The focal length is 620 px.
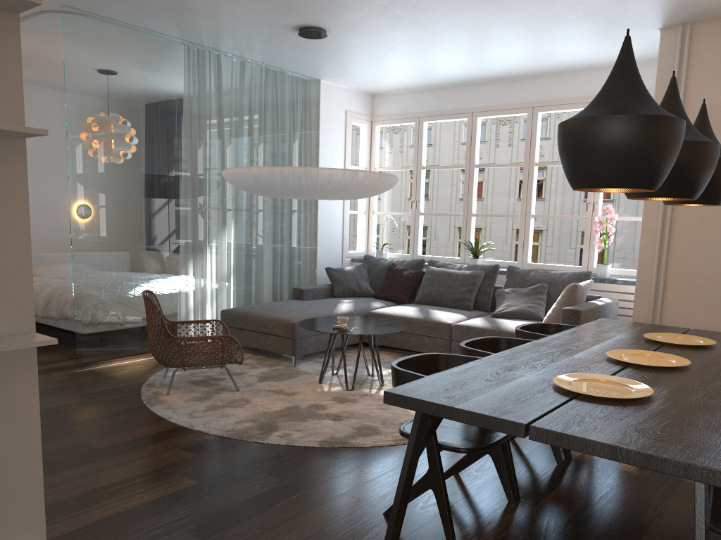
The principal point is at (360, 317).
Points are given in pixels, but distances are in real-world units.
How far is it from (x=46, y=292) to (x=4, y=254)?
5.64 metres

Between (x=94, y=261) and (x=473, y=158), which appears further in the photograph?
(x=473, y=158)

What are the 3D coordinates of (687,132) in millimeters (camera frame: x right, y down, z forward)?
(1349, -761, 2569)

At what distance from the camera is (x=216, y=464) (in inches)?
128

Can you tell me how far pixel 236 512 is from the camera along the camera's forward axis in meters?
2.72

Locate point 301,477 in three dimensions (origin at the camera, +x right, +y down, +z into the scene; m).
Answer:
(-0.30, 0.80, 3.11)

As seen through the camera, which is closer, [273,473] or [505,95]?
[273,473]

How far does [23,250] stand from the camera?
1.02 metres

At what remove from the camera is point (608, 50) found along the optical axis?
536 cm

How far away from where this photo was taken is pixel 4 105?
0.97 meters

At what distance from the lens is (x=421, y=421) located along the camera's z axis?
2.29 metres

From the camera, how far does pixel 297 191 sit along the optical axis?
474cm

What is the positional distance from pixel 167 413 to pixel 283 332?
1.55 meters

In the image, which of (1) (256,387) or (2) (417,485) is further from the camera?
(1) (256,387)

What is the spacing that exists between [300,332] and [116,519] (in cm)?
287

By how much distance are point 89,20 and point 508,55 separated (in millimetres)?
3529

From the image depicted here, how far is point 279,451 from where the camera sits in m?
3.44

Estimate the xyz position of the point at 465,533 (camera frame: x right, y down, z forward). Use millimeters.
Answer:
(437, 905, 2599)

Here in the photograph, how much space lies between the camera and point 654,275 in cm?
491

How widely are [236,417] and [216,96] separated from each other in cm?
328

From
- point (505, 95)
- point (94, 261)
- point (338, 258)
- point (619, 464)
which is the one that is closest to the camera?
point (619, 464)

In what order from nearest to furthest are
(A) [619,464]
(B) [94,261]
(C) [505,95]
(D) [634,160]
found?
(D) [634,160] → (A) [619,464] → (B) [94,261] → (C) [505,95]

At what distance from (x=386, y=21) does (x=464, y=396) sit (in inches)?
143
